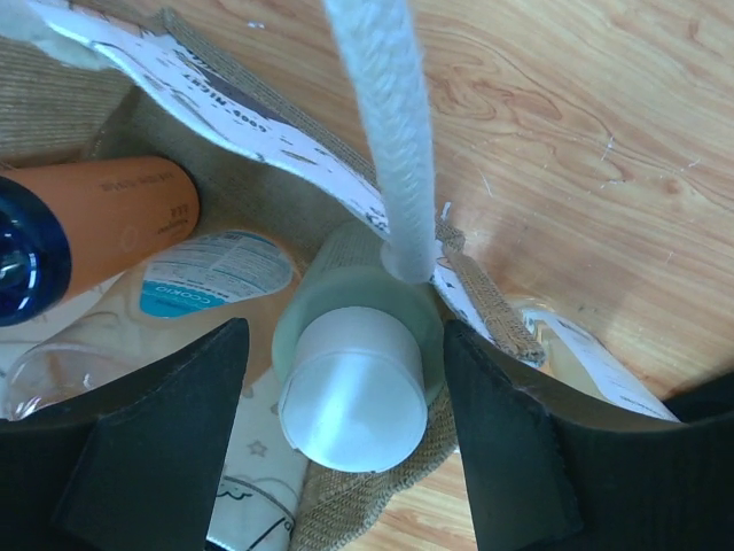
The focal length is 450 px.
In a straight line, how far is the white cap at (x=353, y=396) from the fingertips? about 2.3cm
From the tips of the fingers, how far is it to the white bag handle at (x=384, y=138)? about 9.3cm
How far does the arm still need to advance before the fingertips are even with the blue cap at (x=28, y=255)? about 2.0cm
By how much should the gripper move forward to bring its tips level with the labelled bottle at (x=212, y=270)? about 5.2cm
How far is the blue cap at (x=28, y=255) laterally from where the fingertips are? 10.8cm to the left
side-to-side offset of the labelled bottle at (x=212, y=270) from fingertips 6.3cm to the left
